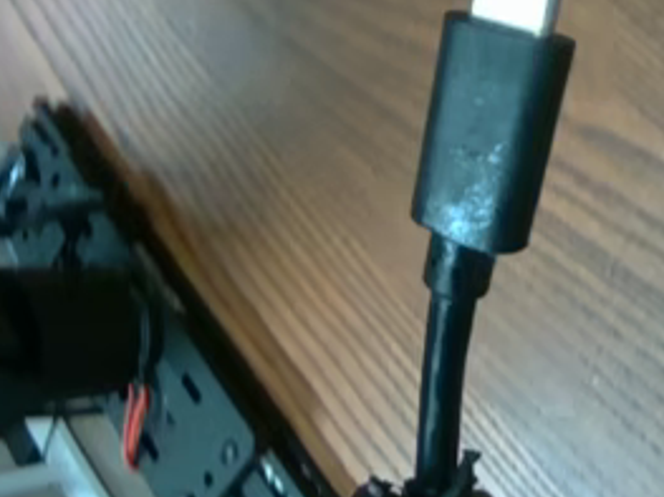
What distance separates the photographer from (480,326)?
315 millimetres

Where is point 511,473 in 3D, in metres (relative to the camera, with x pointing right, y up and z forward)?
(0.068, -0.085, 0.306)

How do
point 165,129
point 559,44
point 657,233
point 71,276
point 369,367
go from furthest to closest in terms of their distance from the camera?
point 165,129, point 71,276, point 369,367, point 657,233, point 559,44

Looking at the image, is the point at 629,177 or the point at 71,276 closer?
the point at 629,177

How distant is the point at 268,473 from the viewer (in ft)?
1.198

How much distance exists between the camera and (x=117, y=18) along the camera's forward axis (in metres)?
0.468

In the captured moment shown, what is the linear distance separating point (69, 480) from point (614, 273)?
1848mm

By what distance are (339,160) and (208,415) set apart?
0.128 meters

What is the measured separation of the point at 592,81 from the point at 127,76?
26.9 cm

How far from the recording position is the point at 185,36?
43.1cm

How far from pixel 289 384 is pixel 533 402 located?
0.123 m

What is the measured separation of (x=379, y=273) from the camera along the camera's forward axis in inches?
13.65

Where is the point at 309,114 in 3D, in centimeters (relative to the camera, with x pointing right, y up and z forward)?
(-0.9, 6.1, 37.5)

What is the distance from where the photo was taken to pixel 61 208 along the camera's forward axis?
43.5 cm

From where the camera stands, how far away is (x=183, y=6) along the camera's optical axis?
43.3 centimetres

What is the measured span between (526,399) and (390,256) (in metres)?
0.083

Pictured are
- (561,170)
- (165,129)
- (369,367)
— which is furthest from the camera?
(165,129)

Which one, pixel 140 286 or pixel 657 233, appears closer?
pixel 657 233

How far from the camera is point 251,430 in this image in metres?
0.363

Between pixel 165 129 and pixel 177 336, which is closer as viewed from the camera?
pixel 177 336

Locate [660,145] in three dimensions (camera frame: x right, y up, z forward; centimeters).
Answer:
(11.4, 3.6, 27.1)

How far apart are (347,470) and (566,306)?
126mm

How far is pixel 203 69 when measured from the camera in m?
0.421
